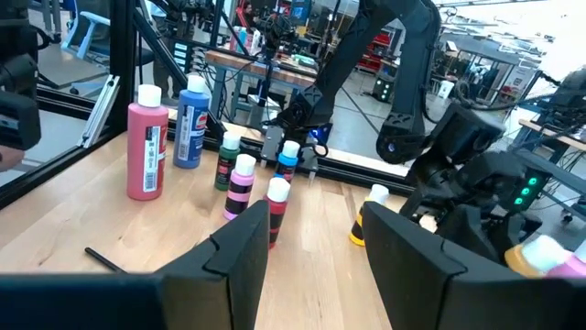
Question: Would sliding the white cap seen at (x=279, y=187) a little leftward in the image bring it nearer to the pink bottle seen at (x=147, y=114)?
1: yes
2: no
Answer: 1: yes

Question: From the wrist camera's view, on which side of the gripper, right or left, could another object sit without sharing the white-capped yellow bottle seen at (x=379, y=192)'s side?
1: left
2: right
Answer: 1: left

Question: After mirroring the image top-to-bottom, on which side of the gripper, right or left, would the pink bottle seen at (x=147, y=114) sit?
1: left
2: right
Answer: 1: left

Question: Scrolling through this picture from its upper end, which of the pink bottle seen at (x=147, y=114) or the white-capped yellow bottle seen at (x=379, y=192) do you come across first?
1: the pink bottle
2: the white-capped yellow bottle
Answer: 1: the pink bottle

